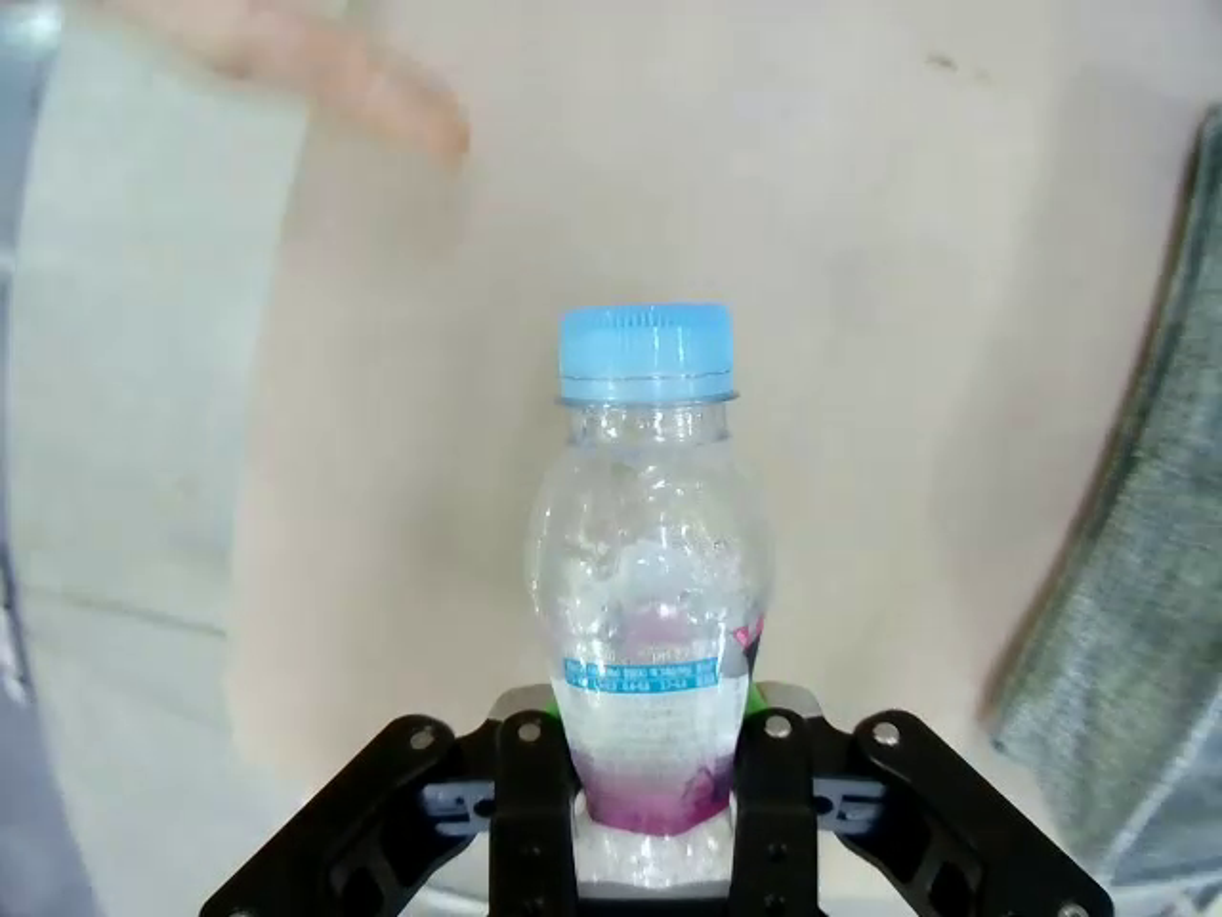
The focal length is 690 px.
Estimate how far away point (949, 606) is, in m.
0.22
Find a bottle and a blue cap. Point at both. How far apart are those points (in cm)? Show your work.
Bottle: pixel (646, 553), depth ≈ 10.2 cm
Blue cap: pixel (625, 354), depth ≈ 10.6 cm
Offset across the image ≈ 3.0 cm
Depth offset = 10.6 - 10.2 = 0.4 cm
Total distance = √(offset across the image² + depth offset²) = √(3.0² + 0.4²) = 3.0 cm
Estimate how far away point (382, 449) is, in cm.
19.9
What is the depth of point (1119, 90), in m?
0.16
